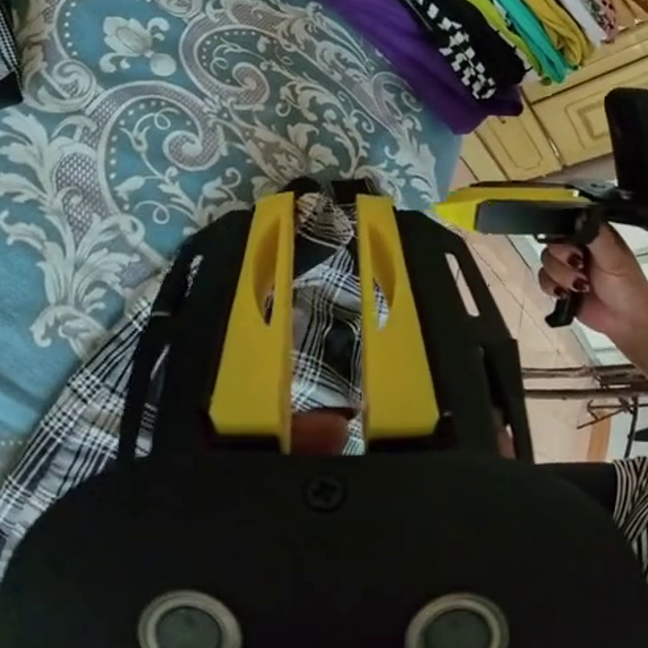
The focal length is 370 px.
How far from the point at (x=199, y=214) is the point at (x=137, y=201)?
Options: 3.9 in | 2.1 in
2.1 in
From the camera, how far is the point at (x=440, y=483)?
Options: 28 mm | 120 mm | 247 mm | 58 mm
58 mm
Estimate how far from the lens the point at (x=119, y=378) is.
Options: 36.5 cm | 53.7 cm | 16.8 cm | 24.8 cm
24.8 cm
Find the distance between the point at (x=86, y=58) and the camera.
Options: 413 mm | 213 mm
213 mm
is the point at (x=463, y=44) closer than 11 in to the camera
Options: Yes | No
No
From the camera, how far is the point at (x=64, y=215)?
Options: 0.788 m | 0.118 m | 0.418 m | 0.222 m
0.222 m
